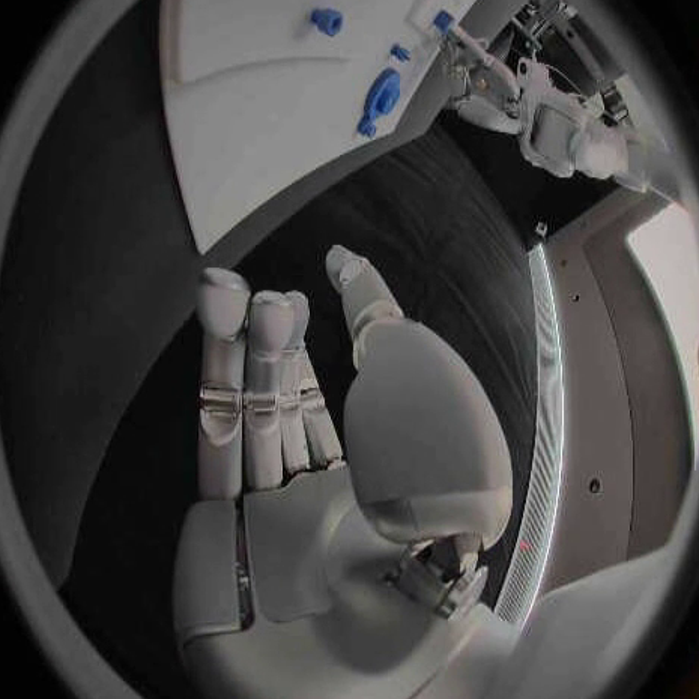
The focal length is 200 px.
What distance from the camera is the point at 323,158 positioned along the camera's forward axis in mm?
202

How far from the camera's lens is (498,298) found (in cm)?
120.7

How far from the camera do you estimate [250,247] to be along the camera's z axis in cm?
21.6

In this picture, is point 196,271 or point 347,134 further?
point 347,134

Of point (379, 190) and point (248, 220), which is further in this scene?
point (379, 190)

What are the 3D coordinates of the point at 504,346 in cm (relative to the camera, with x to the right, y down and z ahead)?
(102.0, -1.6, 111.5)

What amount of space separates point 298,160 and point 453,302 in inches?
39.12

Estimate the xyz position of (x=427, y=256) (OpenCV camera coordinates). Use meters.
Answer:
(0.405, -0.386, 0.968)

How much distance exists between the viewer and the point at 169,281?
0.125 metres

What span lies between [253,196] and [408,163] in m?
1.449

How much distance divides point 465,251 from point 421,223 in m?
0.374

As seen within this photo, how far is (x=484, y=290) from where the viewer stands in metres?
1.139

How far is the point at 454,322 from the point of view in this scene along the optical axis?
3.082ft

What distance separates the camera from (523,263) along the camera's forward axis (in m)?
1.682

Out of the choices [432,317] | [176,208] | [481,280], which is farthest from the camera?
[481,280]

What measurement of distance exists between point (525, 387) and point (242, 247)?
1.739m

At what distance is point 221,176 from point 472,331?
1.165m

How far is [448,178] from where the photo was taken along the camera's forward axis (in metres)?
1.348

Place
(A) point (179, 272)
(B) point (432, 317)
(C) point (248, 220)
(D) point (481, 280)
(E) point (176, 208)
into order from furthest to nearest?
(D) point (481, 280), (B) point (432, 317), (C) point (248, 220), (A) point (179, 272), (E) point (176, 208)

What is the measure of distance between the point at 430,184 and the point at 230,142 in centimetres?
152.2

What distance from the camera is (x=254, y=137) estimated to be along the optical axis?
0.104m

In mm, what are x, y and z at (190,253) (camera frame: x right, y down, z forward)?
(-133, -65, 131)

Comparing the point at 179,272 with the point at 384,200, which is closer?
the point at 179,272
